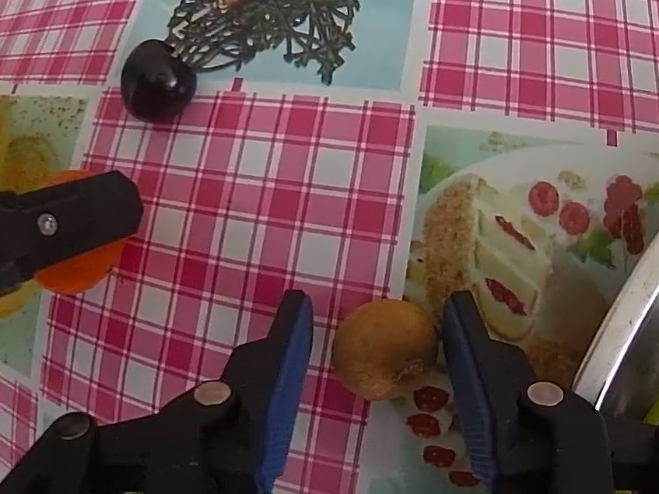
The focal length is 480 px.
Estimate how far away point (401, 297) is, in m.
0.13
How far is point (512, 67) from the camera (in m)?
0.15
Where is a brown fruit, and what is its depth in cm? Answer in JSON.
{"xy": [385, 359], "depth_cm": 11.0}
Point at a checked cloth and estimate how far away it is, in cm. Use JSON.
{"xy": [582, 4], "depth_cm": 14.9}
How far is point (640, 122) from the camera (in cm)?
13.5
